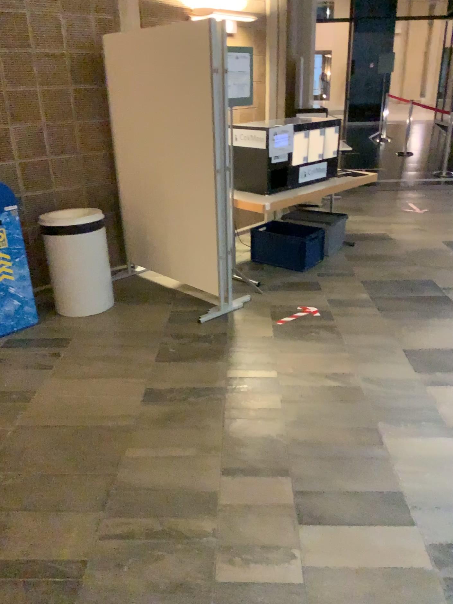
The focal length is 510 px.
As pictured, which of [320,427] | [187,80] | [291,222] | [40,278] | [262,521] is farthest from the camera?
[291,222]

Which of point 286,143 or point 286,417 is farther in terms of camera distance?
point 286,143

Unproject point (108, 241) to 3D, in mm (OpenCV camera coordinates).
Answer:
(-1050, -534, 4530)

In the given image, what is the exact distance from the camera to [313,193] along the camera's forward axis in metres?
4.43

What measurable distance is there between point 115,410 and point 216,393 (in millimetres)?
551

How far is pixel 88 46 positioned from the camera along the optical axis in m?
3.94

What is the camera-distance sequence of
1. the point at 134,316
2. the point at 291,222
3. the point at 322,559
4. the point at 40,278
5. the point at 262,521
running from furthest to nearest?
the point at 291,222, the point at 40,278, the point at 134,316, the point at 262,521, the point at 322,559

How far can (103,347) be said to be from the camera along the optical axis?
132 inches

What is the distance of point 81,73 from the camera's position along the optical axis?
395 cm

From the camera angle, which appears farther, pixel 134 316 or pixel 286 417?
pixel 134 316

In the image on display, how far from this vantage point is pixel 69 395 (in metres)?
2.83

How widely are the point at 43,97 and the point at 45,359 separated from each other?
2010 millimetres

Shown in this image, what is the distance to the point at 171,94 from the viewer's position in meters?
3.48

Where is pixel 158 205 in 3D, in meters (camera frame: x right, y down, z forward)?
(-0.53, -0.75, 3.96)

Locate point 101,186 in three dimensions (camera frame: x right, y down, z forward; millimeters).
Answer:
(-1067, -982, 4333)

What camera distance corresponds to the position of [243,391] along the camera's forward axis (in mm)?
2847

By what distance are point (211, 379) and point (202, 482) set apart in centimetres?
84

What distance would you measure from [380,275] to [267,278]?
3.22 feet

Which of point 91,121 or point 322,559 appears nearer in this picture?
point 322,559

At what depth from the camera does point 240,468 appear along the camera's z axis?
7.43 feet

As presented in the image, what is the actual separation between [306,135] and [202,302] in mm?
1734

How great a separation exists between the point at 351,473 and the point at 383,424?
1.33 feet

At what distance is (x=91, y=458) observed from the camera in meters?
2.35
